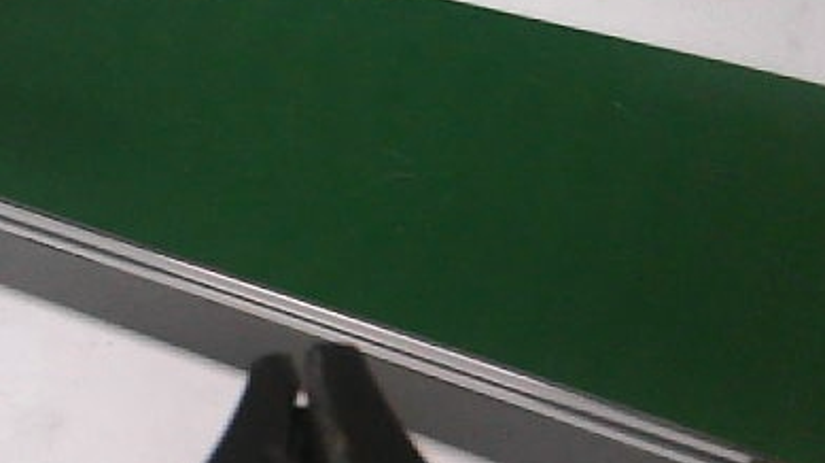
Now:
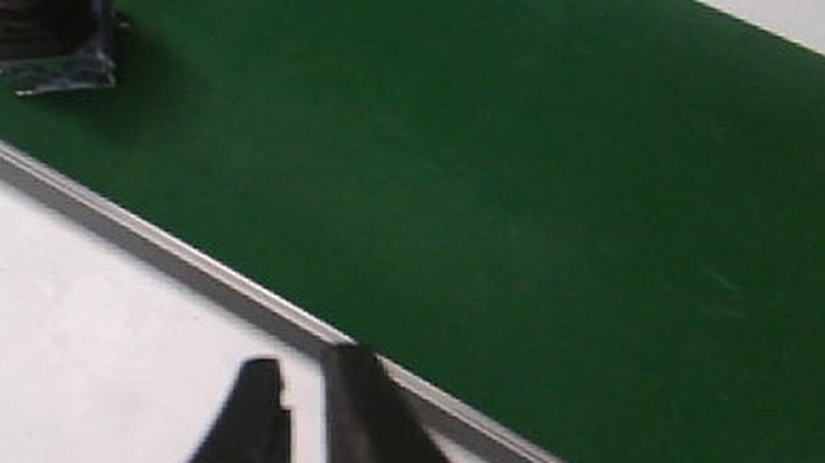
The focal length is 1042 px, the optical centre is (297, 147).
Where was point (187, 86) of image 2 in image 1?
[82, 115]
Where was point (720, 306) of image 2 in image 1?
[535, 214]
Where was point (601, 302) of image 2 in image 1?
[438, 224]
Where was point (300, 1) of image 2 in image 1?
[172, 46]
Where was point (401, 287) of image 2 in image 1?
[271, 235]
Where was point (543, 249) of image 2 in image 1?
[387, 192]
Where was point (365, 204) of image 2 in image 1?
[237, 180]
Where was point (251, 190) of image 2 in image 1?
[139, 181]
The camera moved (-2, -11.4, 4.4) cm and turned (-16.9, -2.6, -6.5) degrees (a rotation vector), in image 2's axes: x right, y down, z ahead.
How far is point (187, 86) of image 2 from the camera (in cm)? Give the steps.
Match in image 1: (82, 115)
Lens distortion: small
Without the rotation = (82, 115) rotated by (16.9, 2.6, 6.5) degrees = (143, -226)
Shift in y = -226 - 86 = -312 px
Pixels from centre = -226 - 147 = -373 px
Depth = (focal length × move down - pixels from centre × move ahead) / shift = (1042 × (-11.4) - (-373) × 4.4) / (-312) = (-11878.8 - (-1641.2)) / (-312) = -10237.6 / (-312) = 32.8 cm
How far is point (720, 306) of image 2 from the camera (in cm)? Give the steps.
Match in image 1: (535, 214)
Lens distortion: small
Without the rotation = (535, 214) rotated by (16.9, 2.6, 6.5) degrees = (600, -67)
Shift in y = -67 - 306 = -373 px
Pixels from centre = -67 - 147 = -214 px
Depth = (focal length × move down - pixels from centre × move ahead) / shift = (1042 × (-11.4) - (-214) × 4.4) / (-373) = (-11878.8 - (-941.6)) / (-373) = -10937.2 / (-373) = 29.3 cm
